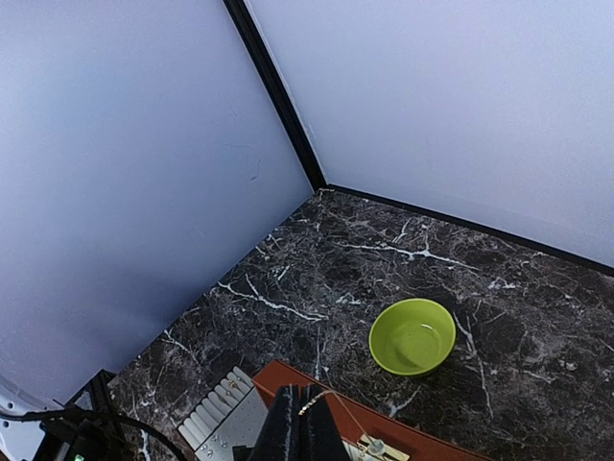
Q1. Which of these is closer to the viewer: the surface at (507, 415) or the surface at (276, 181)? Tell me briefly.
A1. The surface at (507, 415), by the look of it.

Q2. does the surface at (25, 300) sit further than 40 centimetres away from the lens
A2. Yes.

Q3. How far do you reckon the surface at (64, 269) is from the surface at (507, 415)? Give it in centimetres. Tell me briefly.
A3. Just about 76.7 centimetres.

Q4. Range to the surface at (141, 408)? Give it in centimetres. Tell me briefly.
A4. About 50.9 centimetres from the camera.

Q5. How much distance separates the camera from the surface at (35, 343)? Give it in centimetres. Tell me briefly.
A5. Looks like 51.7 centimetres.

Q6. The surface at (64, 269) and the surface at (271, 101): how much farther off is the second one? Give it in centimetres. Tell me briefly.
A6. 20.0 centimetres.

